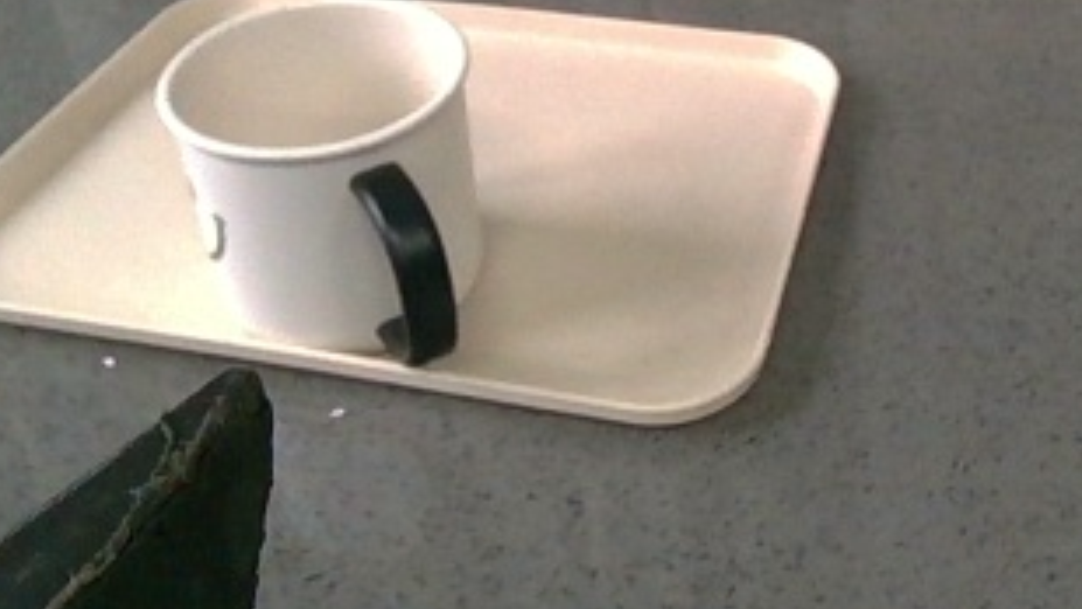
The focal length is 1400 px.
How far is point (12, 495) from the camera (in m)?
0.40
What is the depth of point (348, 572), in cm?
37.9
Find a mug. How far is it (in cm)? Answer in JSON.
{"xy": [341, 225], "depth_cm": 41.7}
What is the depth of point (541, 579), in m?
0.38
